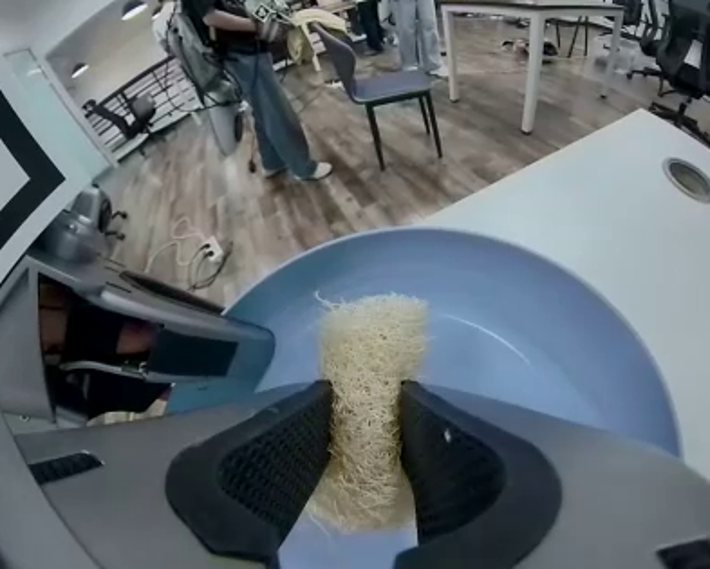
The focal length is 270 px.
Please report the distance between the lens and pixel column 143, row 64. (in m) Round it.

Close to 2.95 meters.

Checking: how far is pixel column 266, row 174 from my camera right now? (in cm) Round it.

Pixel column 266, row 174 sits about 175 centimeters away.

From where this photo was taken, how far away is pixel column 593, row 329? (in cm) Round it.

Its depth is about 11 centimeters.

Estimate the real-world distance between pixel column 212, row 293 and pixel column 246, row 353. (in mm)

Around 1367 millimeters.

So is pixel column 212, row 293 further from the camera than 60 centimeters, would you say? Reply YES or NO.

YES

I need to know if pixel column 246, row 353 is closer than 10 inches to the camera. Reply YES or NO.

YES

